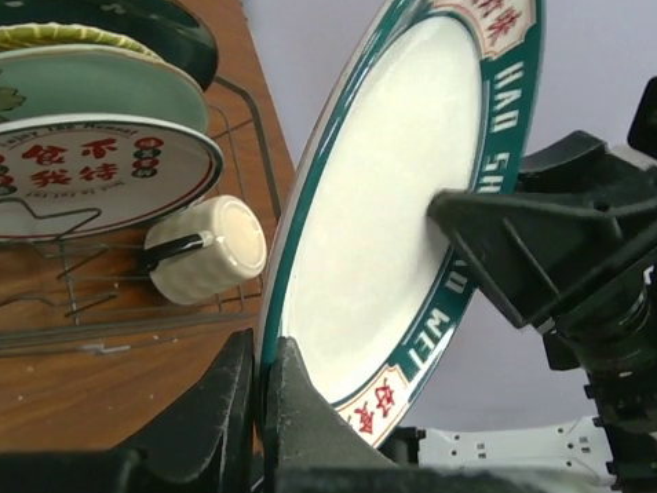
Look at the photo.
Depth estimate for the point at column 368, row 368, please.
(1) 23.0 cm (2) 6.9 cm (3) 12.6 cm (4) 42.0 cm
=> (1)
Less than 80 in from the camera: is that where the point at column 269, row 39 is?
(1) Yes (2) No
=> (1)
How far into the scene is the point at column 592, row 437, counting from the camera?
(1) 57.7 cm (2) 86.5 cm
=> (1)
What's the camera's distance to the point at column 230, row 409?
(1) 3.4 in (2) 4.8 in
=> (1)
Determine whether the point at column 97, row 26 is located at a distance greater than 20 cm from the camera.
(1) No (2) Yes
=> (2)
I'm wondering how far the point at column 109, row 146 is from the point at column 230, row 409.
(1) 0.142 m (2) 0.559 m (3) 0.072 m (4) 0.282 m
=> (4)
